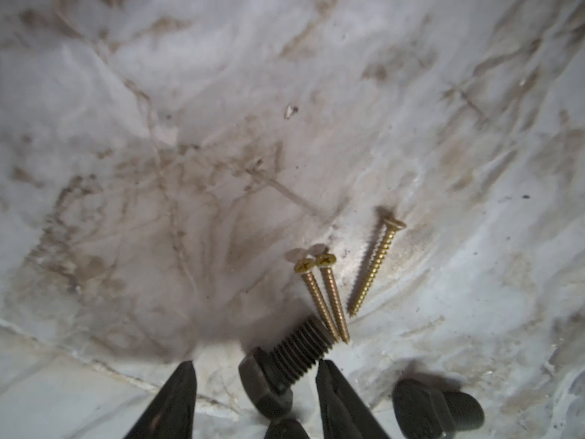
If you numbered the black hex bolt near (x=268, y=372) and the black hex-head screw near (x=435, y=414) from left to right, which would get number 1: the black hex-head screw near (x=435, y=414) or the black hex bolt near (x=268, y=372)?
the black hex bolt

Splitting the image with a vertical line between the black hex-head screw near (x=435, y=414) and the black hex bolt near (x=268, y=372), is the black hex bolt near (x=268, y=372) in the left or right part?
left

